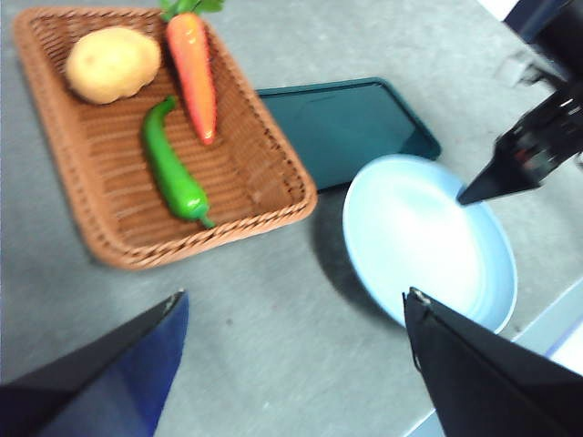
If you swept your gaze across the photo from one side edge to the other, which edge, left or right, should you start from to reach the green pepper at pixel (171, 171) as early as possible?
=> Left.
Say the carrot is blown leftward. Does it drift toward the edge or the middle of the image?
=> The edge.
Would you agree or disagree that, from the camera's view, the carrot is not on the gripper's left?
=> Disagree.
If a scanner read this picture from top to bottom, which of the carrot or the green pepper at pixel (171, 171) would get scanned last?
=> The green pepper.
